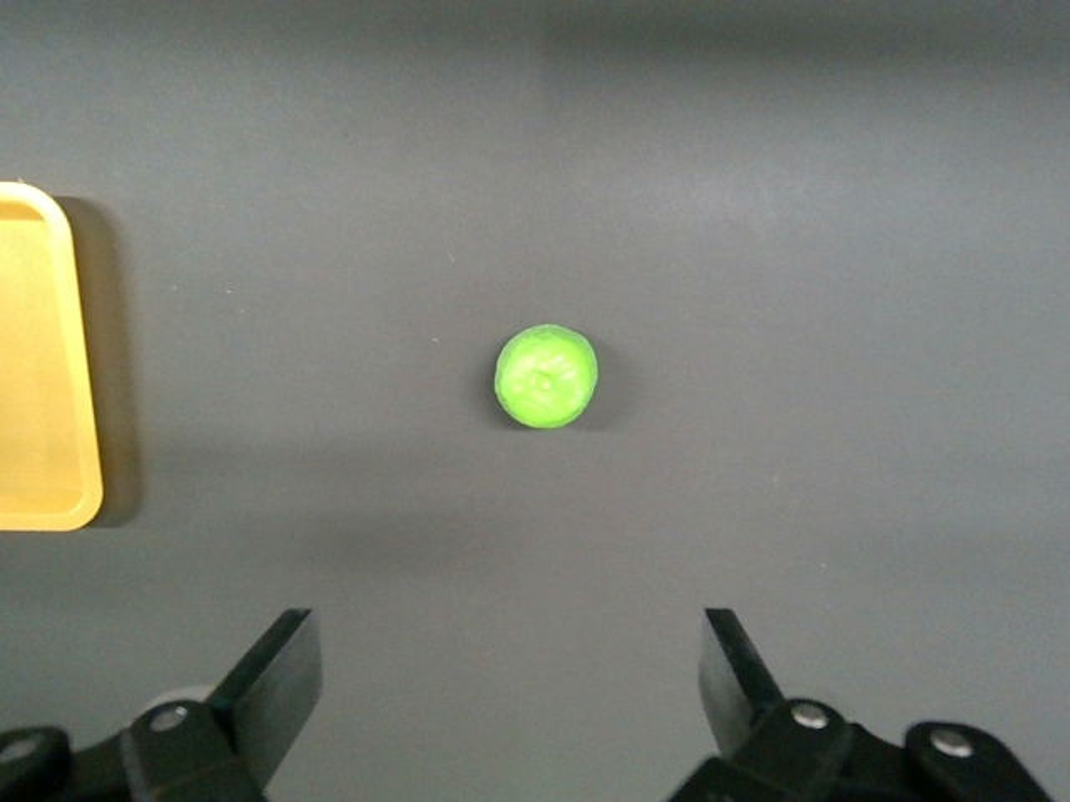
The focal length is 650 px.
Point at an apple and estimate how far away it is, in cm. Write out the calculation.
Pixel: (547, 375)
Edges: (546, 324), (546, 428)
Size in the image = 428 - 324 = 104 px
Physical size ≈ 7.3 cm
Depth = focal length × physical size / size in the image = 650 × 7.3 / 104 = 45.6 cm
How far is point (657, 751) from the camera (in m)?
0.572
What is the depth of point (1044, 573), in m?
0.538
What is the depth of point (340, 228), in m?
0.490
